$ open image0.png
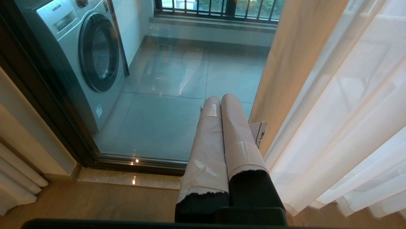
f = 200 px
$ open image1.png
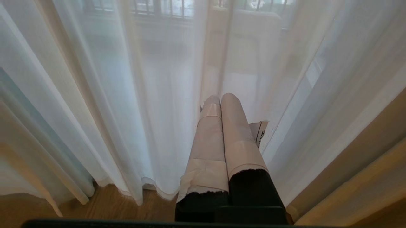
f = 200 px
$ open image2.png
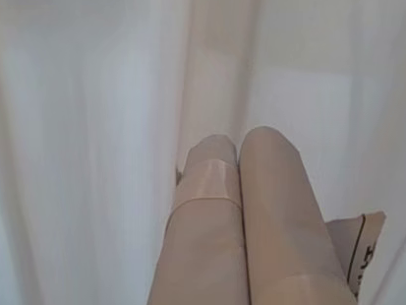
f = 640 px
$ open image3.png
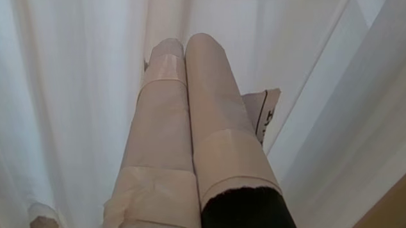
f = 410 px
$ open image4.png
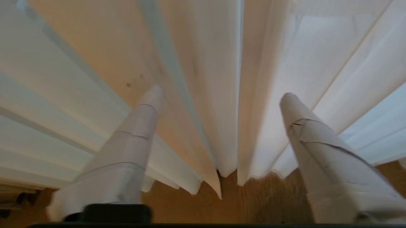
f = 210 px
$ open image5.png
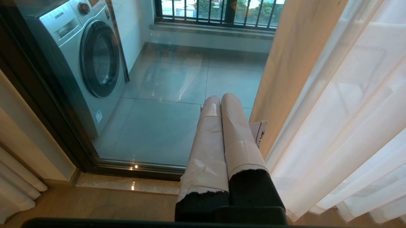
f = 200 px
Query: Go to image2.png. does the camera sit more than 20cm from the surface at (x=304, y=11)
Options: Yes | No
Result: Yes
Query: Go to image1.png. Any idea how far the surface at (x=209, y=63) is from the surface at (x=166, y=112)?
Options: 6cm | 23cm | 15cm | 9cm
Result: 23cm
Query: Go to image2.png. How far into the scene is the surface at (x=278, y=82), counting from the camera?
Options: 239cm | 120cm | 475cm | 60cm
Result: 60cm
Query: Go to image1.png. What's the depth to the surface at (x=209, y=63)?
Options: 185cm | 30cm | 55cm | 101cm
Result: 55cm
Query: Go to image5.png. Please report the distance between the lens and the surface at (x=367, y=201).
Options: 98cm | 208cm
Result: 98cm
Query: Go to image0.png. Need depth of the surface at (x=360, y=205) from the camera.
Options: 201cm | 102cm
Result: 102cm
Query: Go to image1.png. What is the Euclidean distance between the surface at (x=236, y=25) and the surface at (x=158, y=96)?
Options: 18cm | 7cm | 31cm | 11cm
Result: 31cm
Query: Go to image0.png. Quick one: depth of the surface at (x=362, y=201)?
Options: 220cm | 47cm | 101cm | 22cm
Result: 101cm
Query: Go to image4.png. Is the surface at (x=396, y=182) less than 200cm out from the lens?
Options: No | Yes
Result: Yes
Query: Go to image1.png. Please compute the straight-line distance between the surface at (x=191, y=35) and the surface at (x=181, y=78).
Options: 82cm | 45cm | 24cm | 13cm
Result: 13cm
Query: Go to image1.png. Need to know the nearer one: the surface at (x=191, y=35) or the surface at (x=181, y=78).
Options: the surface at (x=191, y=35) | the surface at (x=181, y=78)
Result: the surface at (x=191, y=35)
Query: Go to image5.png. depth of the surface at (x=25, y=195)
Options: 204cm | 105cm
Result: 105cm
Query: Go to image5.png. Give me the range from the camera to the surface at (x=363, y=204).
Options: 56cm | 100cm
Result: 100cm
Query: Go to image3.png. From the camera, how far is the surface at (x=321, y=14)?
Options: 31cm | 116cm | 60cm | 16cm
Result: 60cm
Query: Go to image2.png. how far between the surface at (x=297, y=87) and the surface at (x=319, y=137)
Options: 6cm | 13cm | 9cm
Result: 6cm
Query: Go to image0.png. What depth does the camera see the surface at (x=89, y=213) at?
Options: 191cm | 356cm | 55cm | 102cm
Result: 102cm
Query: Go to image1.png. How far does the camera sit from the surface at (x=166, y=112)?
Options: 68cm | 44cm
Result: 68cm
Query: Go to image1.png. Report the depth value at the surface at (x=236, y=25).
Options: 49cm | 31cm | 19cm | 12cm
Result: 49cm
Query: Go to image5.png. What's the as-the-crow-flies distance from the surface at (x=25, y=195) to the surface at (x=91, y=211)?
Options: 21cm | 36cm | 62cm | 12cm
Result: 36cm
